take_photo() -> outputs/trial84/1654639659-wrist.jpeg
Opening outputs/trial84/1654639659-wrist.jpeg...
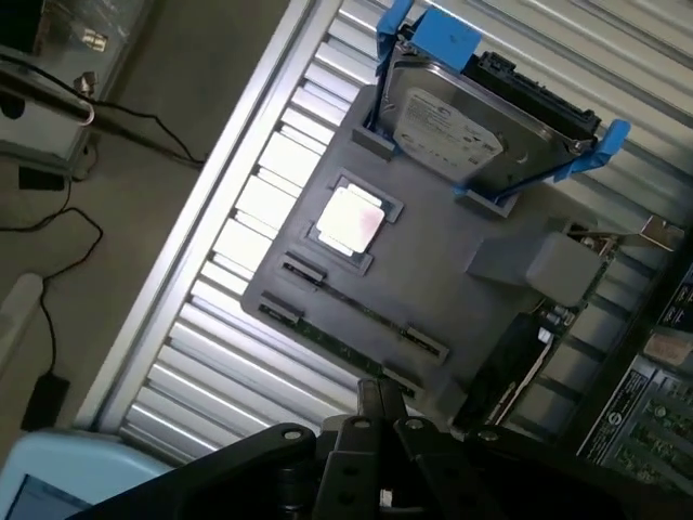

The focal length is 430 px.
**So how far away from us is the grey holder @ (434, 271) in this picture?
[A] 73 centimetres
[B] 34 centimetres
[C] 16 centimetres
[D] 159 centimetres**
B

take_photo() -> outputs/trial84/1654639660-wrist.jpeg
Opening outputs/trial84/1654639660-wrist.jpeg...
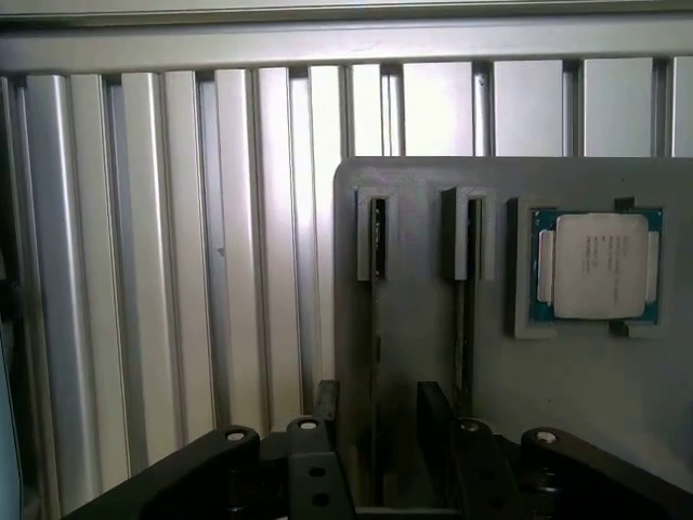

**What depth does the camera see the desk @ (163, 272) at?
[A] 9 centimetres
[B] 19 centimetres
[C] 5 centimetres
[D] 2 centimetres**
B

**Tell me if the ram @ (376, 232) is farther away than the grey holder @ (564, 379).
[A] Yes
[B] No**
B

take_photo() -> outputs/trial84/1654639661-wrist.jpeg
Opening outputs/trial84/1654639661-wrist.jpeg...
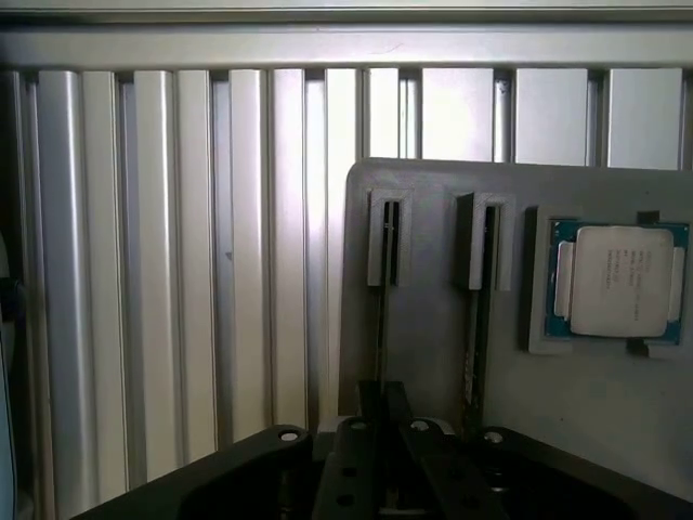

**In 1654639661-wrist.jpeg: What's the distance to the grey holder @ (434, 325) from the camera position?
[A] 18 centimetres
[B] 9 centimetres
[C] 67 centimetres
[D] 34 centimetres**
A

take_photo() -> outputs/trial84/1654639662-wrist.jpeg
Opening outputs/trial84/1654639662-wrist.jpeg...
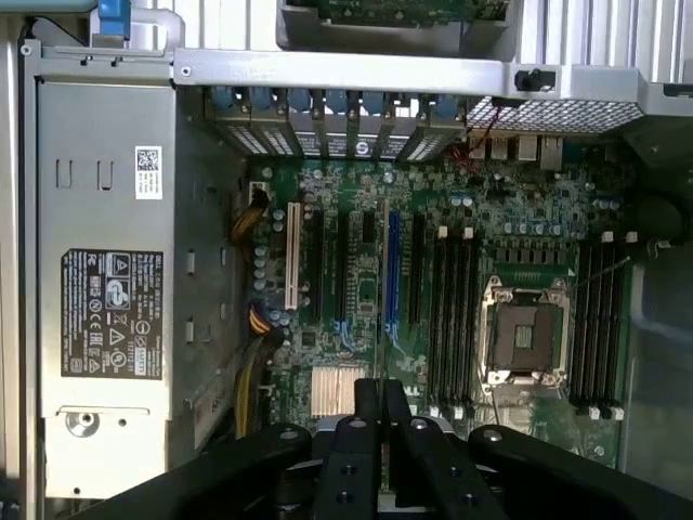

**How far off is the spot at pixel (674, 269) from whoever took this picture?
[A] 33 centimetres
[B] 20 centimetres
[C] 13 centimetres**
A

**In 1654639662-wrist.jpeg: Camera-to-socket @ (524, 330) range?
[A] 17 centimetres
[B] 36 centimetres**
B

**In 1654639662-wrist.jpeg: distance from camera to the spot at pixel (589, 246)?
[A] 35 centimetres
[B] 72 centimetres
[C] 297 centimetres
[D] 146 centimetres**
A

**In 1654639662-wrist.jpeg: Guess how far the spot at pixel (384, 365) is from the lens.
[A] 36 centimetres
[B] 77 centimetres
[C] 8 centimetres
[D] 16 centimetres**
A

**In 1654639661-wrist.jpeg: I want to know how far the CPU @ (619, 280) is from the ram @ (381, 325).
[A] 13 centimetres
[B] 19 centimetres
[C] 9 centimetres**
C

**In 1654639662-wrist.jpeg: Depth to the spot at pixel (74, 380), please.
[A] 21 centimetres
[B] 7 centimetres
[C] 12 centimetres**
A

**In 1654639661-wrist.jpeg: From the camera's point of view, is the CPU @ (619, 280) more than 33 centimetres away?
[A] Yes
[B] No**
B

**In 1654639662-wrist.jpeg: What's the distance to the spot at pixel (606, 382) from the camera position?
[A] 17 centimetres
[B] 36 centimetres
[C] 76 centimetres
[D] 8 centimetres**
B

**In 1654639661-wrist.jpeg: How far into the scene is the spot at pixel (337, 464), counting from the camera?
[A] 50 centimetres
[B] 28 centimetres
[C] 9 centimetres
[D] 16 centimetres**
C

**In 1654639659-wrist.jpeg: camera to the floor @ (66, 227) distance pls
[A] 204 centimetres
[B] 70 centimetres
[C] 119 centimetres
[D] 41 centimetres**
C

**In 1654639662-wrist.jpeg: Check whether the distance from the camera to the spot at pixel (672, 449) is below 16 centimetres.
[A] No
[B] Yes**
A

